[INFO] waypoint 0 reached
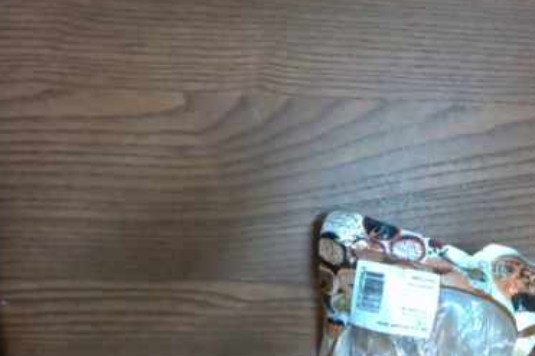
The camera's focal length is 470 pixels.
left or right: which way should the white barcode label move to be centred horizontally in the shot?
left
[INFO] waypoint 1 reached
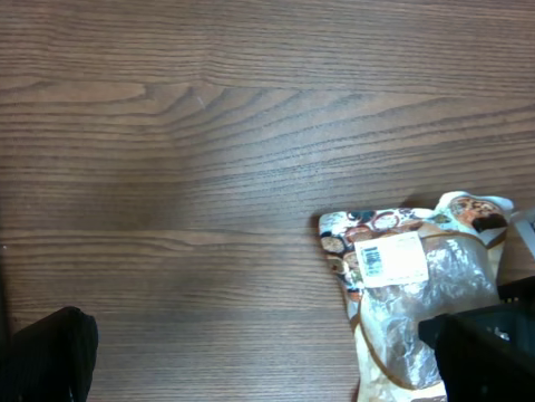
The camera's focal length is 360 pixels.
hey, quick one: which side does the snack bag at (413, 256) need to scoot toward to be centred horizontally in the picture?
left
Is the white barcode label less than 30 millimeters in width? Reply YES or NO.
NO
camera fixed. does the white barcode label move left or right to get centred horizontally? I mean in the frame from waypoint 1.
left
